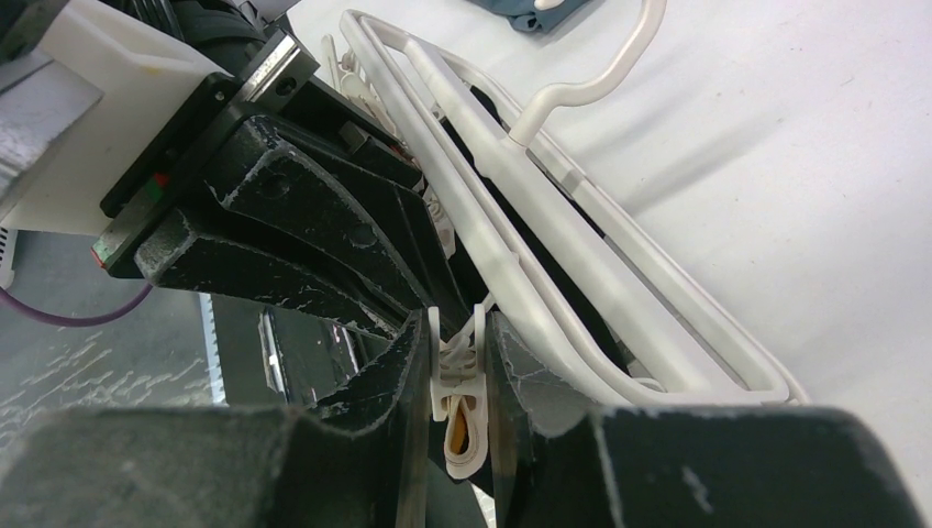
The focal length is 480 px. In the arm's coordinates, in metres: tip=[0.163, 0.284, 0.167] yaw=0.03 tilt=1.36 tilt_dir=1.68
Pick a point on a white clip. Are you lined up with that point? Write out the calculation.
White clip: pixel (457, 373)
Where the gripper would land, going straight down: (465, 325)
Gap right in the picture ≈ -0.003 m
Gap up in the picture ≈ -0.015 m
Picture right, in the arm's axes = (cos(yaw), sin(yaw)) = (cos(0.03), sin(0.03)) = (1.000, 0.030)
Picture up, in the arm's axes = (-sin(yaw), cos(yaw)) = (-0.030, 1.000)
Move = gap right * picture right + gap up * picture up = -0.003 * (1.000, 0.030) + (-0.015) * (-0.030, 1.000) = (-0.003, -0.015) m
Goal = tip + move = (0.163, 0.284) + (-0.003, -0.015) = (0.160, 0.269) m
Distance to move = sqrt((-0.003)^2 + (-0.015)^2) = 0.015 m
Lined up (within 0.02 m)? 0.015 < 0.02, so yes
